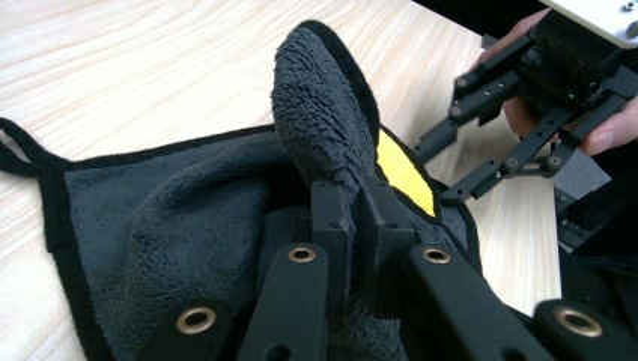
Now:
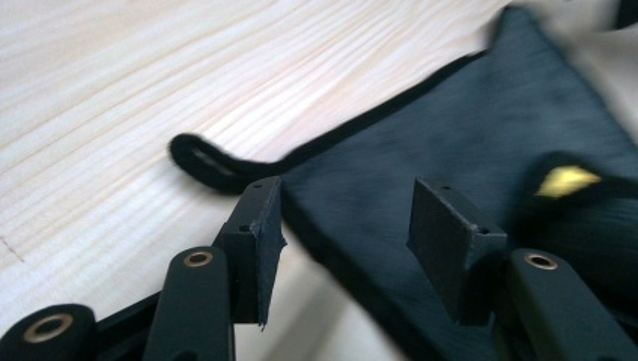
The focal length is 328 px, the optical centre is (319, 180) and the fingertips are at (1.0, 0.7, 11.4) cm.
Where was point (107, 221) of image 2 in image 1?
out of view
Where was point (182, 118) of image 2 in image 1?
[27, 114]
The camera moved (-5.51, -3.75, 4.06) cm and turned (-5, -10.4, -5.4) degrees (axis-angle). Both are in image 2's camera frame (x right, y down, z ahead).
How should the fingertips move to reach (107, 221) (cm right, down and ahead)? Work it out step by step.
In image 1: out of view, so can't triangulate
Estimated depth: about 12.9 cm
Right of the camera = (x - centre x) * depth / focal length = (107 - 319) * 12.9 / 328 = -8.3 cm
Down from the camera = (y - centre y) * depth / focal length = (221 - 180) * 12.9 / 328 = 1.6 cm
Offset = (right, down, depth) - fingertips = (-8.3, 1.6, 12.9) - (1.0, 0.7, 11.4) = (-9.3, 0.9, 1.5) cm
Between the fingers? no
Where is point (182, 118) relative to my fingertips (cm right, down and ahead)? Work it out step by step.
In image 1: (27, 114)
Lens distortion: small
Corrected for the turn = (27, 114) rotated by (5, 10.4, 5.4) degrees = (122, 72)
Parallax in x = 122 - 182 = -60 px
Pixels from centre = 122 - 319 = -197 px
Depth = (focal length * move right - pixels from centre * move ahead) / parallax = (328 * (-5.51) - (-197) * 4.06) / (-60) = (-1807.28 - (-799.82)) / (-60) = -1007.46 / (-60) = 16.8 cm
Right of the camera = (x - centre x) * depth / focal length = (182 - 319) * 16.8 / 328 = -7.0 cm
Down from the camera = (y - centre y) * depth / focal length = (118 - 180) * 16.8 / 328 = -3.2 cm
Offset = (right, down, depth) - fingertips = (-7.0, -3.2, 16.8) - (1.0, 0.7, 11.4) = (-8.0, -3.9, 5.4) cm
Between the fingers? no
